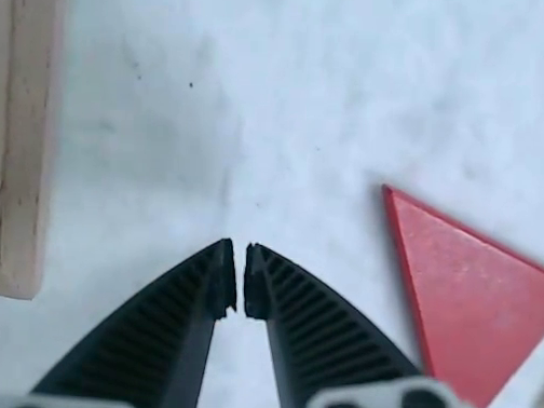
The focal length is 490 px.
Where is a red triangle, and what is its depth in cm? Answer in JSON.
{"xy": [471, 291], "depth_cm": 14.5}
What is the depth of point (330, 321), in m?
0.10
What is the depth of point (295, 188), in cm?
14.3
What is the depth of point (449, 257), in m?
0.14
